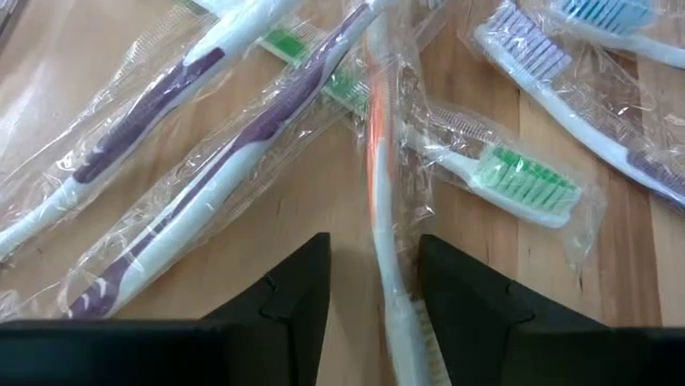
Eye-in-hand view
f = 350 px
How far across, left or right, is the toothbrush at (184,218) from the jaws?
Left by 59 mm.

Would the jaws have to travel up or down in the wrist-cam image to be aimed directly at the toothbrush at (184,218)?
Up.

